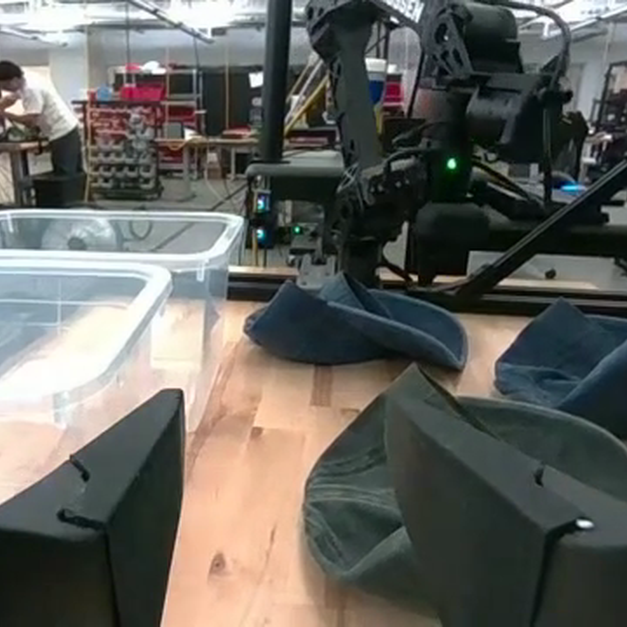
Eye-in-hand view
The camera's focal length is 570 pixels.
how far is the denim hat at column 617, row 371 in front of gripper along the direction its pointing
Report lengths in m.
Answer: 0.239 m
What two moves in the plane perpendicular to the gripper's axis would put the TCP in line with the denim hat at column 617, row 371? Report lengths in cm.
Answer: right 23.6 cm, down 10.4 cm
